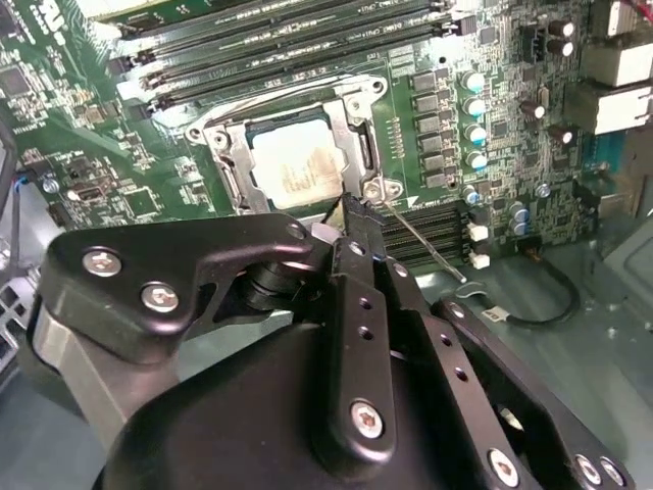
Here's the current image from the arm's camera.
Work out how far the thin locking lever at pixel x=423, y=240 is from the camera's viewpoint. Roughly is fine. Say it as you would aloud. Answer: twenty-four centimetres
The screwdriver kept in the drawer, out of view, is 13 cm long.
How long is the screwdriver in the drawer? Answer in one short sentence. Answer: The screwdriver is 13 cm long.
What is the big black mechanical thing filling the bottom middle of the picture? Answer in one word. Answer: Gripper
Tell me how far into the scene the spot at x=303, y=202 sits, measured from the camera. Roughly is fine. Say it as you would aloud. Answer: twenty-two centimetres
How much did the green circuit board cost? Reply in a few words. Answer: Can't tell from the photo.
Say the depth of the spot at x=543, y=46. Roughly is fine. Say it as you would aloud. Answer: eighteen centimetres
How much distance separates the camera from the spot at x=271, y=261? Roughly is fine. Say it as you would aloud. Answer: ten centimetres
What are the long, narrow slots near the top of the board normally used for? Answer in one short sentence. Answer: They normally hold memory modules.
